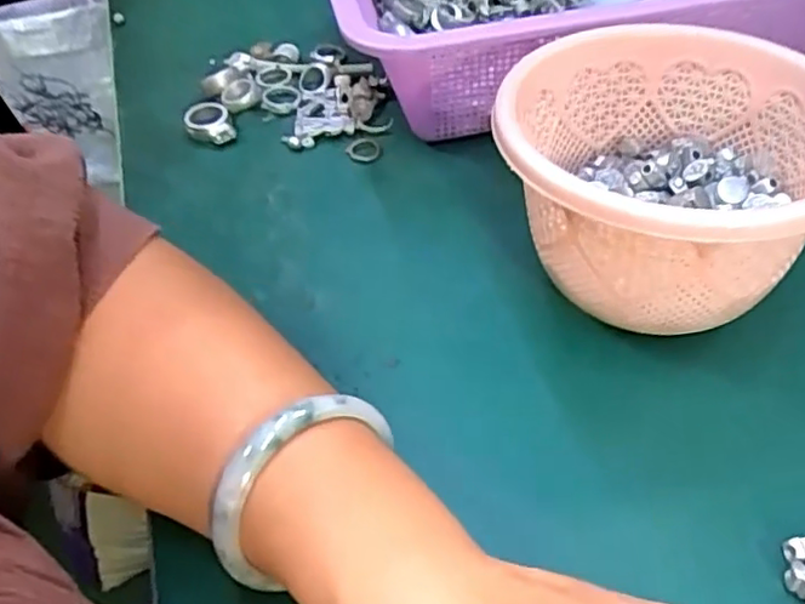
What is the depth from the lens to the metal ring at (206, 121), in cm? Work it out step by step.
Edge pixels: (183, 123), (234, 123)
Physical size across the line of sight: about 3.0 cm
Size in pixels = 234 - 183 = 51 px
Focal length: about 710 px
Distance = focal length * physical size / size in pixels = 710 * 3.0 / 51 = 41.8 cm
